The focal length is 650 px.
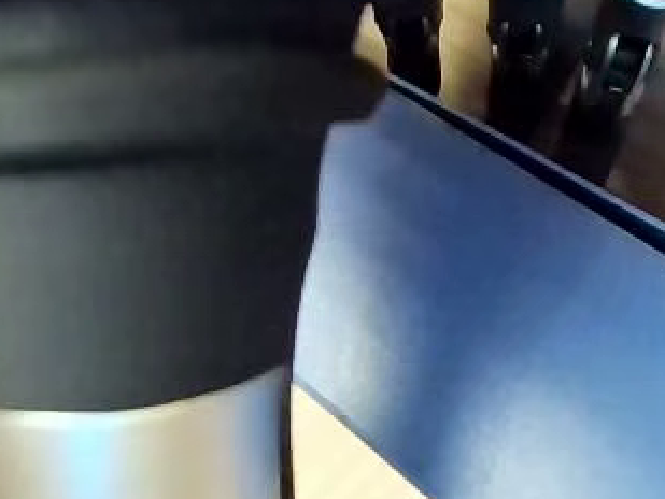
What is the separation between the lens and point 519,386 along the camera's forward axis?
0.096 metres

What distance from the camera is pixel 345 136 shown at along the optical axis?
121 mm

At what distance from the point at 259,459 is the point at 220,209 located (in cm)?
2.7

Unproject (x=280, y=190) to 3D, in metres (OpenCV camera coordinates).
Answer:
(-0.004, -0.005, 0.057)

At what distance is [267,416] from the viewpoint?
0.066 metres

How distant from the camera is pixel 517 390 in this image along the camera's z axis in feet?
0.315

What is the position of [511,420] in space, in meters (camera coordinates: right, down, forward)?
(0.027, 0.026, 0.096)

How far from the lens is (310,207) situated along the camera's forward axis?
0.203 feet

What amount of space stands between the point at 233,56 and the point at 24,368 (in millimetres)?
31

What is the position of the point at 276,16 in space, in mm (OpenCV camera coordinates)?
(-4, -18, 50)

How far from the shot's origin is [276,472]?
7.0 centimetres

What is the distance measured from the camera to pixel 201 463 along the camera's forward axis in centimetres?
6.1

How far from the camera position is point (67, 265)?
0.178 ft

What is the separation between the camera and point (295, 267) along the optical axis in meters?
0.063
